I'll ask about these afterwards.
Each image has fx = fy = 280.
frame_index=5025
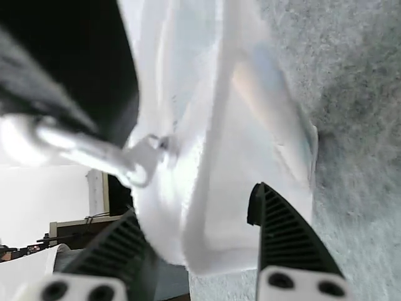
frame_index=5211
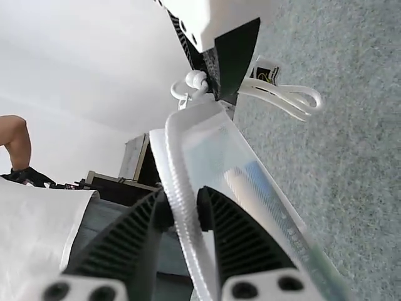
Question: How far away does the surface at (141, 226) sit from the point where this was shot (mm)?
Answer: 100

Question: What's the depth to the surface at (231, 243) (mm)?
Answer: 91

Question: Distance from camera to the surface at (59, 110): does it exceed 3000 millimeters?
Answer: no

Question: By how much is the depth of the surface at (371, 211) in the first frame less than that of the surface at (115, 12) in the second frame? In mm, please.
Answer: 1057

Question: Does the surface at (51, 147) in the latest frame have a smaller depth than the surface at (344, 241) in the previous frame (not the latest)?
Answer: no

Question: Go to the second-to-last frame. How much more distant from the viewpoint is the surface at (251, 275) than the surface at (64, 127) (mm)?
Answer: 280

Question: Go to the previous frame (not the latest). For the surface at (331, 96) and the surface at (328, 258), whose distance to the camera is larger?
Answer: surface at (331, 96)

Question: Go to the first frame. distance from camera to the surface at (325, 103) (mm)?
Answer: 260

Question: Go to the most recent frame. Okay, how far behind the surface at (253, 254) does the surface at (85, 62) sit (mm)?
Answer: 1351

